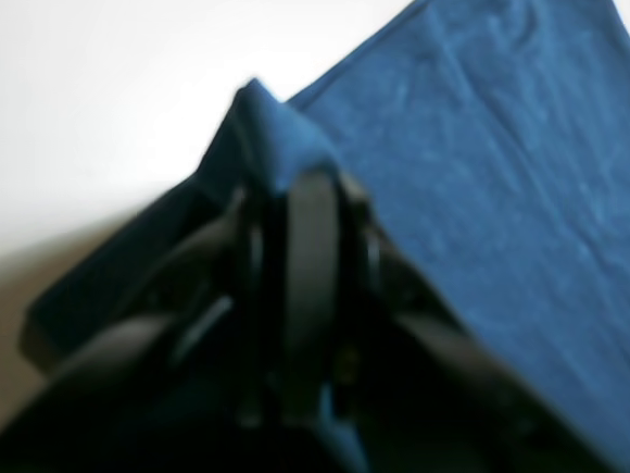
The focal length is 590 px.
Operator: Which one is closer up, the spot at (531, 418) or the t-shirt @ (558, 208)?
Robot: The spot at (531, 418).
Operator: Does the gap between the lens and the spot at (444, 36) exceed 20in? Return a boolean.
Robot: False
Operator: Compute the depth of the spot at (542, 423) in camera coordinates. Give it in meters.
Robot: 0.065m.
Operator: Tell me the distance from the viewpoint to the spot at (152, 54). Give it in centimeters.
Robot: 20.2cm.
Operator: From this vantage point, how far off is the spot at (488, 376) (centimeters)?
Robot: 7.1cm.
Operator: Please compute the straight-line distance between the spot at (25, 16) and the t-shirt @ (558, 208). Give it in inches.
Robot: 9.2in.
